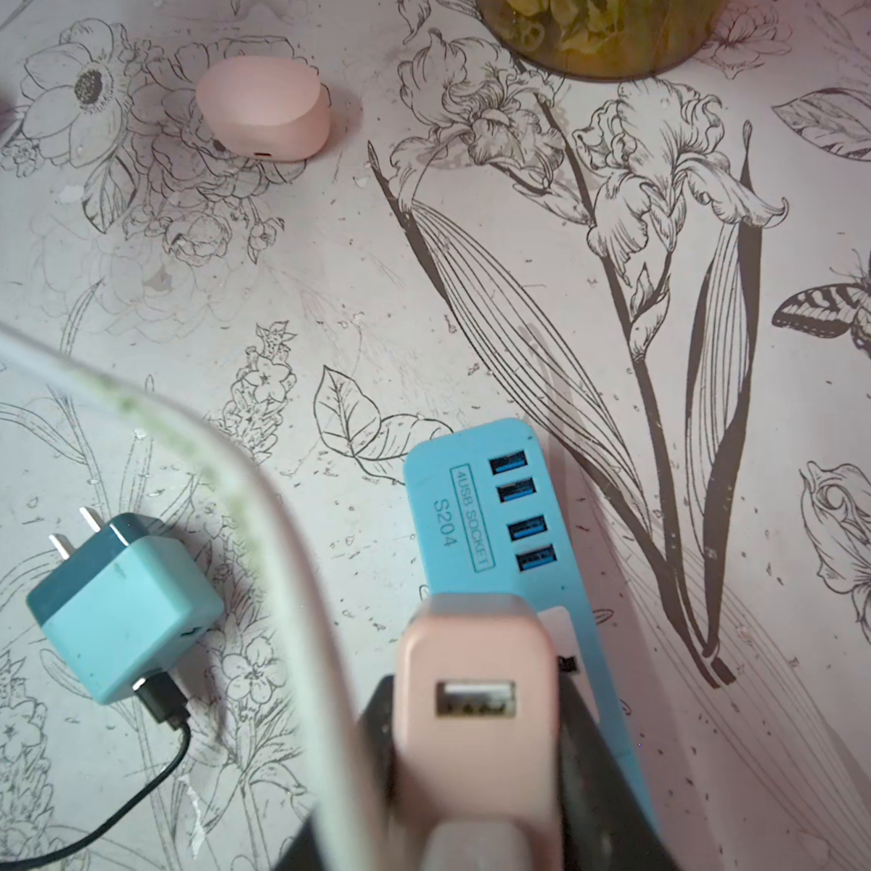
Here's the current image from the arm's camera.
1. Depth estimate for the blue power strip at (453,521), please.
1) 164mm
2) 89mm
1)
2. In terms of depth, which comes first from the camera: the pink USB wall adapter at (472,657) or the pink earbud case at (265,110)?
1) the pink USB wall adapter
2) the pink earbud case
1)
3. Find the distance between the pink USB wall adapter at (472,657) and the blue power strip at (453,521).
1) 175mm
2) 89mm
2)
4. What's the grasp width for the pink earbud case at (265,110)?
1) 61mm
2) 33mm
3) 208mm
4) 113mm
1)
